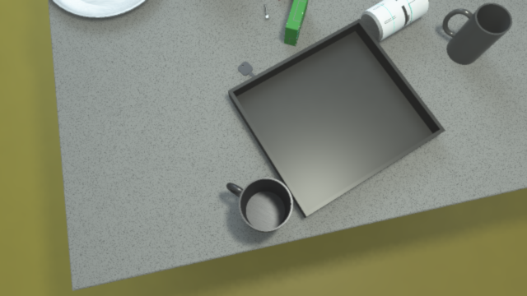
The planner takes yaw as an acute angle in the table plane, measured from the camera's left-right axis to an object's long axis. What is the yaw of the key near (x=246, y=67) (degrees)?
47 deg
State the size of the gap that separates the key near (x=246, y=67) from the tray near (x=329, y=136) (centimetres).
0.6 cm
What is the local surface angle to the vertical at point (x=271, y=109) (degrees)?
90 deg
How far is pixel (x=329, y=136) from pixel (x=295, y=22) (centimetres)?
22.6 cm
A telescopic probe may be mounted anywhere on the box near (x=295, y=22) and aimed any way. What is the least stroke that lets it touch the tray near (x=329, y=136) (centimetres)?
2.7 cm
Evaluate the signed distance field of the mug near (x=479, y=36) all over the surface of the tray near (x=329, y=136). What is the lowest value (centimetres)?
12.4 cm
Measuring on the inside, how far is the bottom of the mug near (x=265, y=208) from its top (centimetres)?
9.8 cm
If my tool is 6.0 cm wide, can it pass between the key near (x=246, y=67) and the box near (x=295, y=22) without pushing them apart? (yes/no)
Yes
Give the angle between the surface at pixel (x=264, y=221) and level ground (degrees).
0 deg
